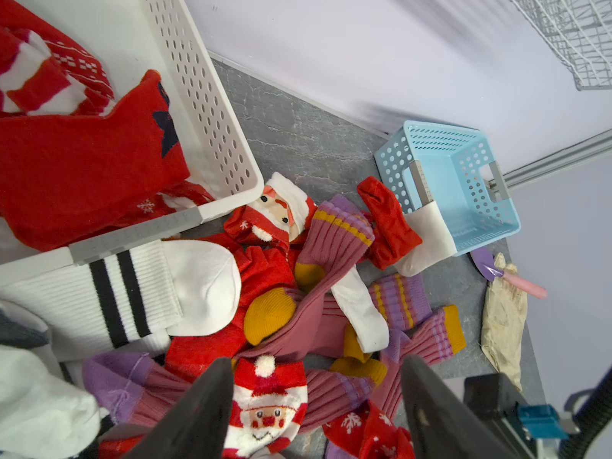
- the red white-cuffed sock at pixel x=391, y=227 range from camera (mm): 352
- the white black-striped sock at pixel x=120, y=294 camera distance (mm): 218
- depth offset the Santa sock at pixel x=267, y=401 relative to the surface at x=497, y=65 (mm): -168
